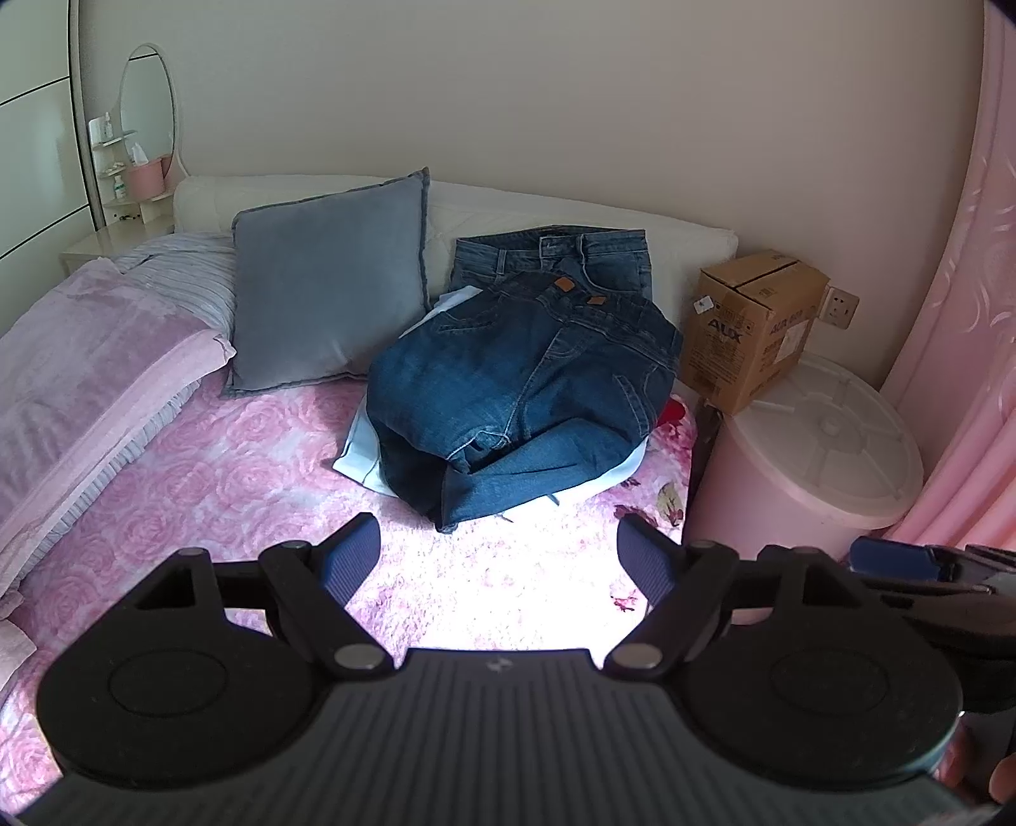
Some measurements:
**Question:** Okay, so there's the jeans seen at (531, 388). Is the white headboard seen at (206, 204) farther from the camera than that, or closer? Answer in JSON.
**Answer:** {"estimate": "farther"}

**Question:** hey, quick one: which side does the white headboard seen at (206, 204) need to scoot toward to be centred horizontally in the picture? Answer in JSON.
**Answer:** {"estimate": "right"}

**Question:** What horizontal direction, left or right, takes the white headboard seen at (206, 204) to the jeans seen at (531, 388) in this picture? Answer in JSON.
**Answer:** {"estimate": "right"}

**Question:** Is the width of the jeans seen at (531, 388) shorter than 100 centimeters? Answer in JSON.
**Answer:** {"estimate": true}

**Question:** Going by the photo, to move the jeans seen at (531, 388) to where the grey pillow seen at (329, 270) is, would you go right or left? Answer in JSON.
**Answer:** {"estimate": "left"}

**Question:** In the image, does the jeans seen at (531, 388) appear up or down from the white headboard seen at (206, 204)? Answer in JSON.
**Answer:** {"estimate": "down"}

